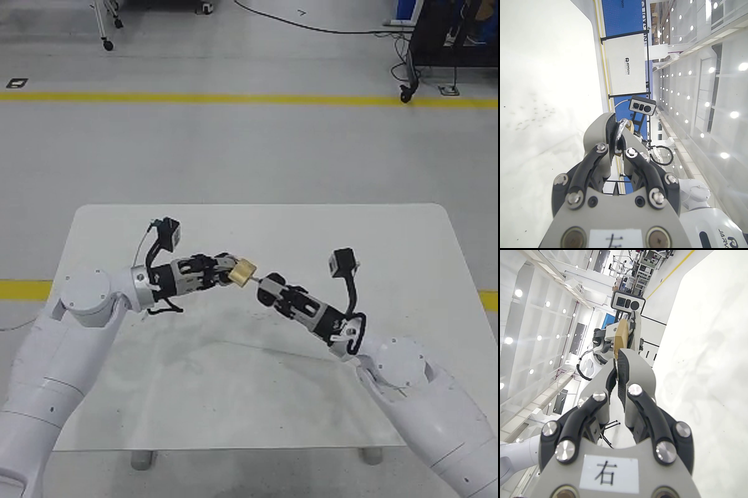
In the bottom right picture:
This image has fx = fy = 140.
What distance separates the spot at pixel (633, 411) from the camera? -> 9.0 cm
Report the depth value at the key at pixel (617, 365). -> 12.0 cm
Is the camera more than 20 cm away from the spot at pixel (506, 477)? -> yes
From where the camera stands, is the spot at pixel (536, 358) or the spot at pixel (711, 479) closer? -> the spot at pixel (711, 479)
